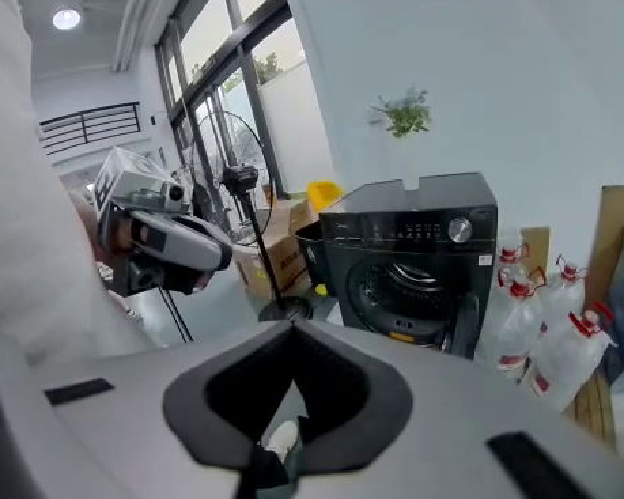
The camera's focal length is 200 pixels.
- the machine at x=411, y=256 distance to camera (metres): 0.62
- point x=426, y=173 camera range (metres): 1.09
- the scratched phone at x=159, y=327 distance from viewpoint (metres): scratched phone not visible
